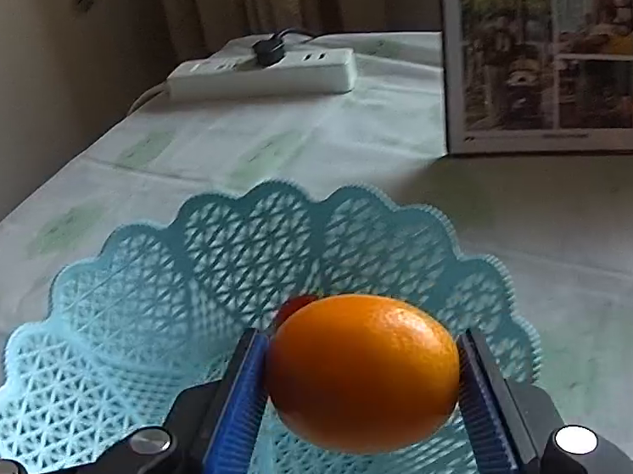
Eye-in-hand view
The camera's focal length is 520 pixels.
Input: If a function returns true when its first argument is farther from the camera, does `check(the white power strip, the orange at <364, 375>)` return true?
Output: Yes
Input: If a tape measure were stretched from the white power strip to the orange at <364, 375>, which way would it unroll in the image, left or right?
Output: Right
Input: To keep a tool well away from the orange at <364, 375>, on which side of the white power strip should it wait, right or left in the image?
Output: Left
